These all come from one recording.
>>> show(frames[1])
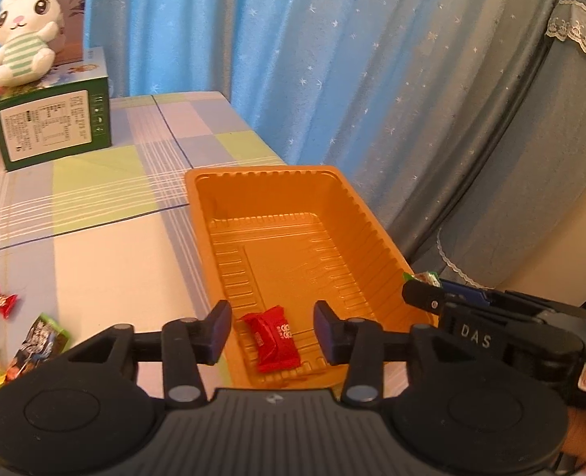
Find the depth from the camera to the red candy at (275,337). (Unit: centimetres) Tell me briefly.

About 26.7 centimeters from the camera.

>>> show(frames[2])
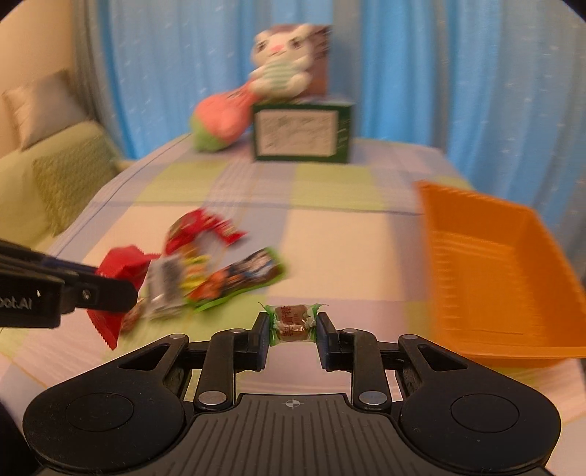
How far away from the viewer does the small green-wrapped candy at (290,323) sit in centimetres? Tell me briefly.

About 13.5 centimeters.

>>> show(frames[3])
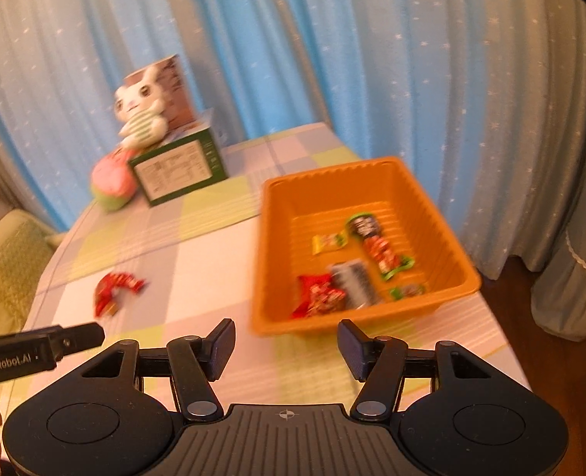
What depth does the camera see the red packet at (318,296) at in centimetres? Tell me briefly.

Close to 29.5 centimeters.

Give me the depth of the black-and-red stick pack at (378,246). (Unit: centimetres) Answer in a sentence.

The camera is 34.4 centimeters from the black-and-red stick pack at (378,246).

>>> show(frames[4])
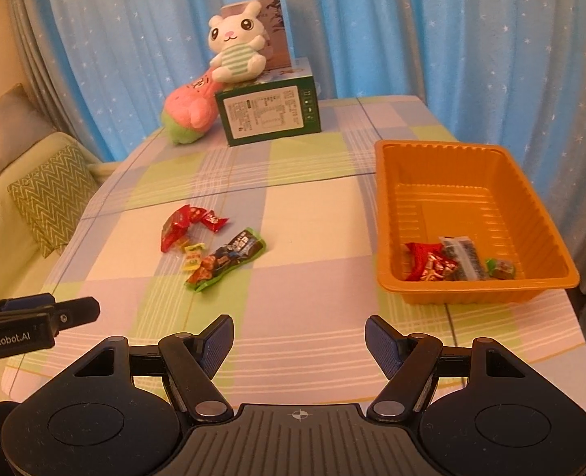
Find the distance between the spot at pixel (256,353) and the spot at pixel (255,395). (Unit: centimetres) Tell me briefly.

Straight line: 4.6 centimeters.

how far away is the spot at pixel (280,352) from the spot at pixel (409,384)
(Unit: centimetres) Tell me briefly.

Approximately 23.9 centimeters.

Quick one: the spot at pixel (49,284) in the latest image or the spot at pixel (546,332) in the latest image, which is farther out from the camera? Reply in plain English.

The spot at pixel (49,284) in the latest image, by depth.

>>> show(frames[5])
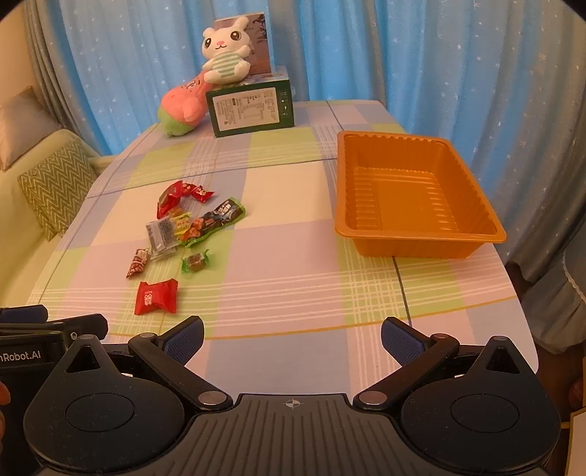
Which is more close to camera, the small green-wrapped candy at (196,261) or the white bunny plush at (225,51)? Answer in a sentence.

The small green-wrapped candy is nearer the lens.

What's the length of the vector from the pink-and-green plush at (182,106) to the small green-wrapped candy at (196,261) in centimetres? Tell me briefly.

Straight line: 50.5 centimeters.

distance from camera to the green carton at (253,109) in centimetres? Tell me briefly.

59.1 centimeters from the camera.

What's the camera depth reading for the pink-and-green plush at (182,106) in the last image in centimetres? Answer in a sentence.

I'd estimate 61.3 centimeters.

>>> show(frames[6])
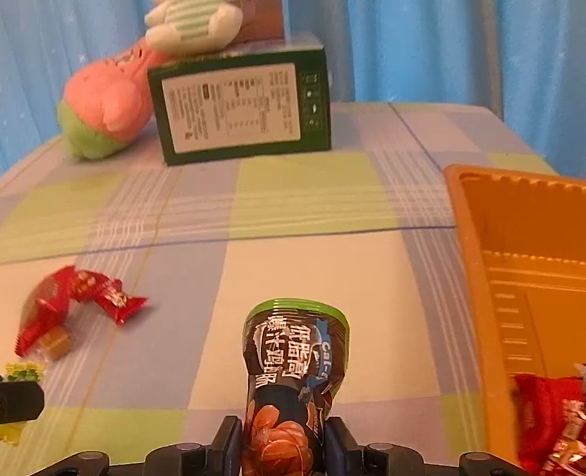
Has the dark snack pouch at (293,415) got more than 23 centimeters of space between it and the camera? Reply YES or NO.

NO

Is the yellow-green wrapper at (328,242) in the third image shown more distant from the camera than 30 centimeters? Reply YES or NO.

YES

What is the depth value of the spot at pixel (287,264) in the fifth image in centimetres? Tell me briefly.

34.9 centimeters or so.

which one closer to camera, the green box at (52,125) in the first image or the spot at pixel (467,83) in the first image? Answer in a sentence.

The closer one is the green box at (52,125) in the first image.

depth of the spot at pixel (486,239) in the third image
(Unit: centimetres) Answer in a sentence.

It's 103.7 centimeters away.

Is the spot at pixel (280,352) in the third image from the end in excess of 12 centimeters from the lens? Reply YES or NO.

YES

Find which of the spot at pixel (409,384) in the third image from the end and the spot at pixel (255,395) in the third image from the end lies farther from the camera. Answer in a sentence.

The spot at pixel (255,395) in the third image from the end lies farther out.

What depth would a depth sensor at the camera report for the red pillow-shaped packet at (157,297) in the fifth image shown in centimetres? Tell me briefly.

Roughly 30.4 centimeters from the viewpoint.

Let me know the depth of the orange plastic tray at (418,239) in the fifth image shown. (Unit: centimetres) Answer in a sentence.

The camera is 27.3 centimeters from the orange plastic tray at (418,239) in the fifth image shown.

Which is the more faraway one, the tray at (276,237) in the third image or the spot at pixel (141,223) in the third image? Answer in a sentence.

I'd go with the spot at pixel (141,223) in the third image.

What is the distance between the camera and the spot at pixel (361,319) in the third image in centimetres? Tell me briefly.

23.0 centimeters from the camera.

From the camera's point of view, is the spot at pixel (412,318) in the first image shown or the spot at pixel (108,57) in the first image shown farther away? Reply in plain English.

The spot at pixel (108,57) in the first image shown, I'd say.

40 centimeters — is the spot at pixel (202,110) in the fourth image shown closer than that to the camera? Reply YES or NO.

NO

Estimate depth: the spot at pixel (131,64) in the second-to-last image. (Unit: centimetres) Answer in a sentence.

The camera is 84.7 centimeters from the spot at pixel (131,64) in the second-to-last image.

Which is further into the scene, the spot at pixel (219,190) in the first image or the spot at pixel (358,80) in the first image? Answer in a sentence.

The spot at pixel (358,80) in the first image is the farther one.

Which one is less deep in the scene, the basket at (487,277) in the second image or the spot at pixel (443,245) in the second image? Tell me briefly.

The basket at (487,277) in the second image, I think.

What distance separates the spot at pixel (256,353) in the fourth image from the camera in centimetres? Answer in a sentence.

I'd estimate 28.9 centimeters.

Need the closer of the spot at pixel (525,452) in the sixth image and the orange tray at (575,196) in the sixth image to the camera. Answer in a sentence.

That would be the spot at pixel (525,452) in the sixth image.

